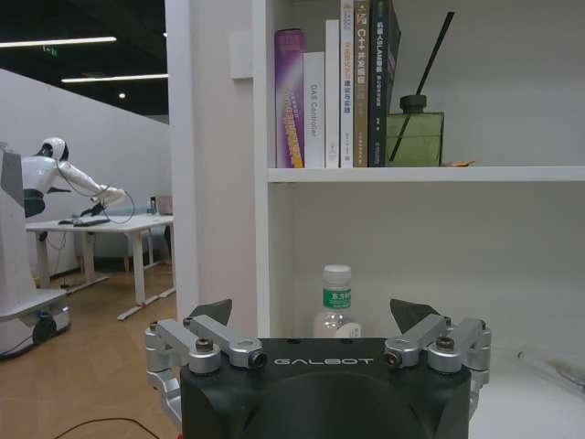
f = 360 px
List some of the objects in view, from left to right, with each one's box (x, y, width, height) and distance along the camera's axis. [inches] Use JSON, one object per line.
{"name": "white desk", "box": [27, 214, 149, 106], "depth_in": 114.0}
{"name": "white box", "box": [229, 31, 24, 49], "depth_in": 27.9}
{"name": "book", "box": [275, 29, 30, 139], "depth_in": 20.4}
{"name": "book", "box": [303, 52, 22, 116], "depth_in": 20.3}
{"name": "clear plastic bottle", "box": [314, 265, 47, 73], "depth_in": 20.1}
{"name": "book", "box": [325, 19, 15, 149], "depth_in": 19.7}
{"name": "book", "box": [340, 0, 15, 168], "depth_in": 20.3}
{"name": "book", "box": [354, 0, 17, 167], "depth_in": 19.5}
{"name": "book", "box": [368, 0, 32, 167], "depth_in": 19.4}
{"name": "green glass diffuser bottle", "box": [386, 94, 58, 73], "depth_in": 22.1}
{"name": "white desk", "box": [470, 349, 115, 90], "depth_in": 20.9}

